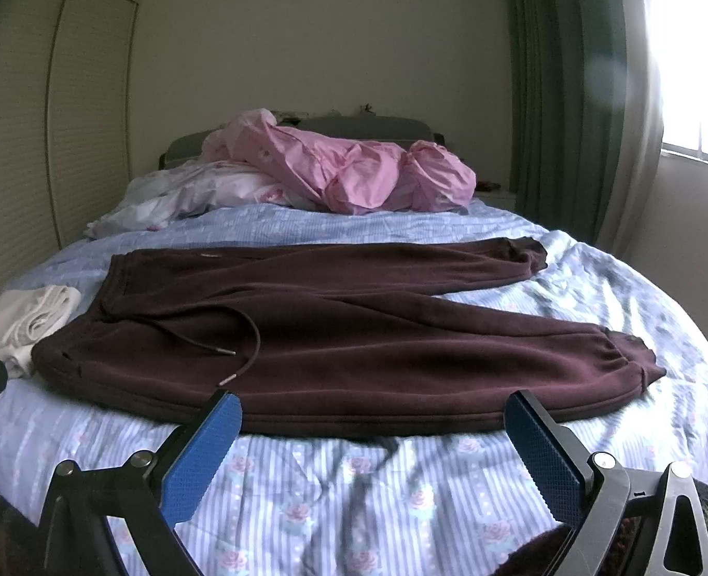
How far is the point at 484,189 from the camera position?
2.110 metres

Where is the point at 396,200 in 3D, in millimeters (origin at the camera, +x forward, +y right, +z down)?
(1004, 136, -285)

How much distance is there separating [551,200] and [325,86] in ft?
5.464

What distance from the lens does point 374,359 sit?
1.099 ft

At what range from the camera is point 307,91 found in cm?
185.1

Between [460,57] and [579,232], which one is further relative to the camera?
[460,57]

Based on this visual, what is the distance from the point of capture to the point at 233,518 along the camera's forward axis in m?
0.191

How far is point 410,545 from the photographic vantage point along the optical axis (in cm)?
17.2

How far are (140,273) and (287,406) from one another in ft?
1.366

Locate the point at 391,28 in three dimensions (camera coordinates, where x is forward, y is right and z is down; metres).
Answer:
(1.672, 0.233, -1.809)

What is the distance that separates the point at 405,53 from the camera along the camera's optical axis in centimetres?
176.4

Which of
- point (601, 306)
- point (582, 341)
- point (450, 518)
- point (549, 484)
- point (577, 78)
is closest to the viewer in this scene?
point (549, 484)

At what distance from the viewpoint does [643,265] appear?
0.990 m

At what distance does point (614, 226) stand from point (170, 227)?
1.766 meters

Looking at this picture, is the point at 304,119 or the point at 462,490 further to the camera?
the point at 304,119

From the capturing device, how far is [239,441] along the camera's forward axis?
26.0 centimetres

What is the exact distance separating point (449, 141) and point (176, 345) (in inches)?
88.32

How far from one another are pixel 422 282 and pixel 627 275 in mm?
427

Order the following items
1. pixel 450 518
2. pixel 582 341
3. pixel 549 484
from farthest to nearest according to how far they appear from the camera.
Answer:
pixel 582 341, pixel 450 518, pixel 549 484

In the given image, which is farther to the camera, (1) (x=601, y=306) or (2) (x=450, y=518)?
(1) (x=601, y=306)

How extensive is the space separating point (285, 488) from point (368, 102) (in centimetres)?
222.5

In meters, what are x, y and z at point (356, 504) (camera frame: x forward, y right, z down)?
(0.208, 0.000, 0.168)

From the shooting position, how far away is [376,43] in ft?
5.661
